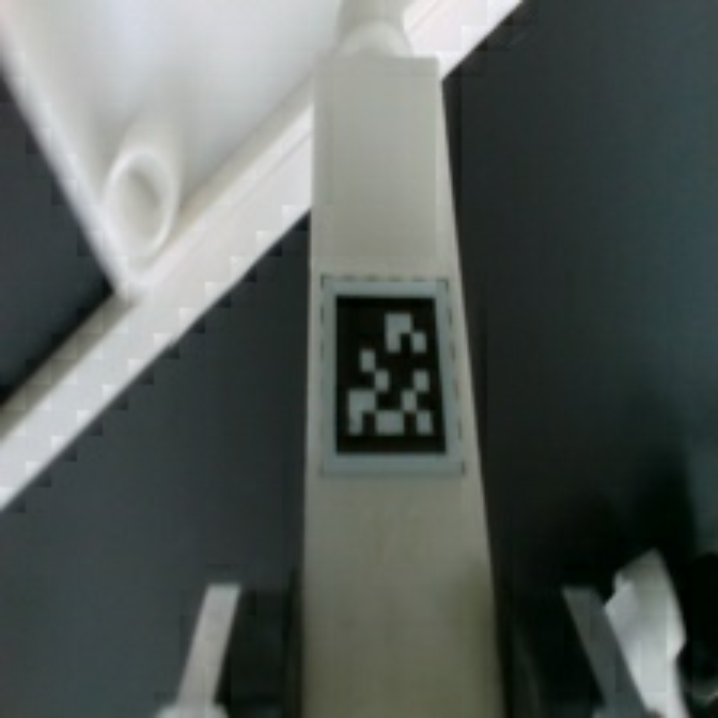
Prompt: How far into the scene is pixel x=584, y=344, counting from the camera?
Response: 14.7in.

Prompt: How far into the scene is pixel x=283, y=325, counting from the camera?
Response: 13.1in.

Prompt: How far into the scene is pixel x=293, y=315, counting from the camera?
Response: 13.0in.

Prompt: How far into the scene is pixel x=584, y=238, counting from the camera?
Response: 13.4in.

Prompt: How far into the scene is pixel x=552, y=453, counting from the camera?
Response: 16.1in.

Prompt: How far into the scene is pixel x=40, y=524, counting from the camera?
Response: 14.2in.

